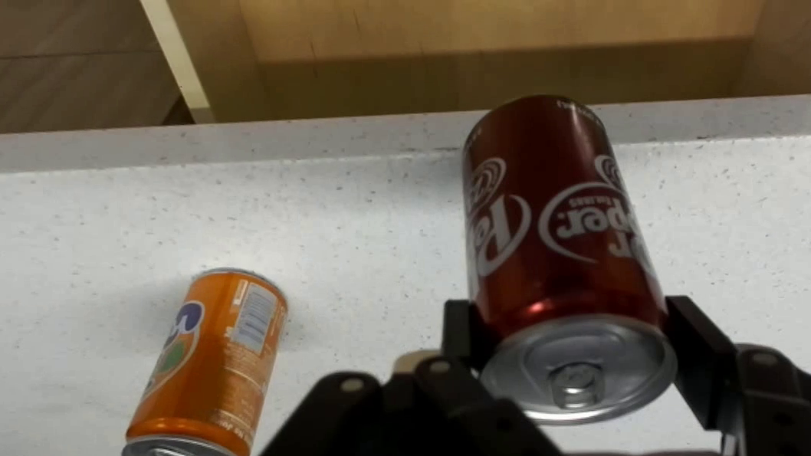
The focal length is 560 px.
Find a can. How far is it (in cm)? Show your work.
Location: (195, 418)
Opposite edges: (158, 357), (263, 401)
Apparent size = sqrt((263 - 158)^2 + (401 - 357)^2) = 114 px
Physical size: about 5.5 cm
Depth = focal length * physical size / apparent size = 560 * 5.5 / 114 = 27.0 cm
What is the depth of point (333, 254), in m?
0.313
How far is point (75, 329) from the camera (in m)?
0.358
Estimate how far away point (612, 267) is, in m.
0.148
